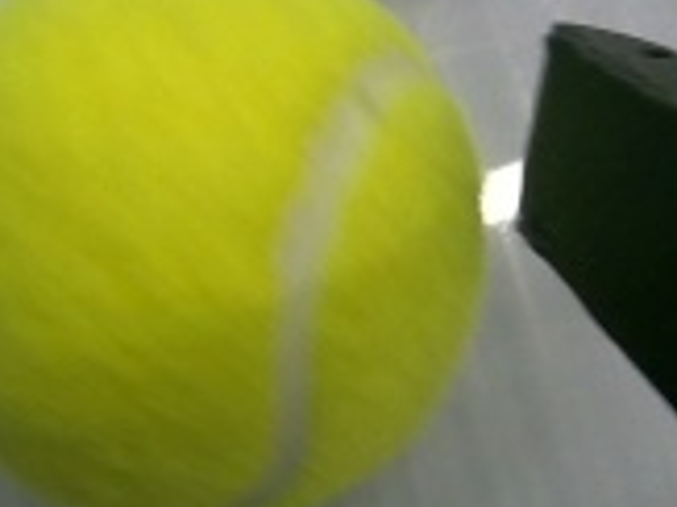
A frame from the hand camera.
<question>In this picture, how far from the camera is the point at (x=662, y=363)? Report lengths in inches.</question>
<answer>3.7 inches</answer>
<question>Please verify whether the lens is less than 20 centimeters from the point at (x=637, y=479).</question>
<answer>Yes</answer>
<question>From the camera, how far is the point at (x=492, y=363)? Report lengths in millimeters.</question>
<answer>147 millimeters</answer>
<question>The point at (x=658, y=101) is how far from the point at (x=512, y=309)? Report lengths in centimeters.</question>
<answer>6.3 centimeters</answer>
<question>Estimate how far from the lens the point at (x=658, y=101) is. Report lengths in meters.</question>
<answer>0.091 meters</answer>
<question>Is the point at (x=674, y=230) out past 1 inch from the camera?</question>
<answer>Yes</answer>
